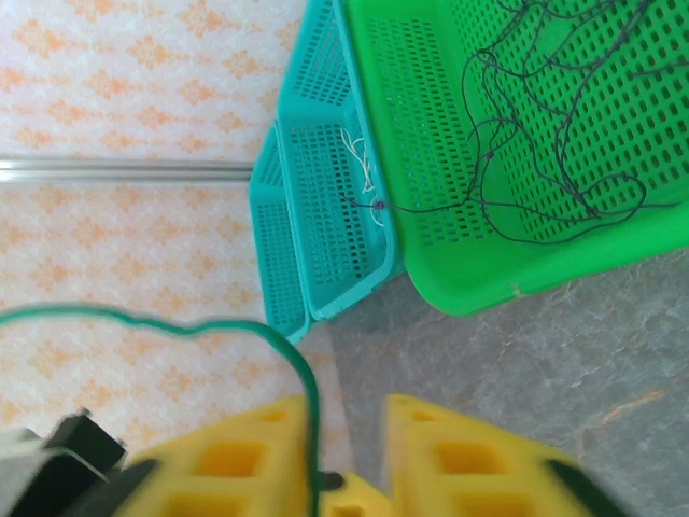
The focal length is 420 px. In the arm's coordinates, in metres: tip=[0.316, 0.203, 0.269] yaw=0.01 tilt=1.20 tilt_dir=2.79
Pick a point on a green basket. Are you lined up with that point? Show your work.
Green basket: at (415, 45)
Spot straight below the gripper: right of the image
Error right in the image ≈ -0.297 m
Error up in the image ≈ 0.202 m
Image right, in the arm's axes = (cos(yaw), sin(yaw)) = (cos(0.01), sin(0.01)) = (1.000, 0.010)
Image up, in the arm's axes = (-sin(yaw), cos(yaw)) = (-0.010, 1.000)
Move = error right × image right + error up × image up = -0.297 × (1.000, 0.010) + 0.202 × (-0.010, 1.000) = (-0.299, 0.199) m
Goal = tip + move = (0.316, 0.203) + (-0.299, 0.199) = (0.017, 0.402) m
Length of the move = √((-0.299)² + 0.199²) = 0.359 m
Lined up (within 0.02 m)? 0.359 ≥ 0.02, so no
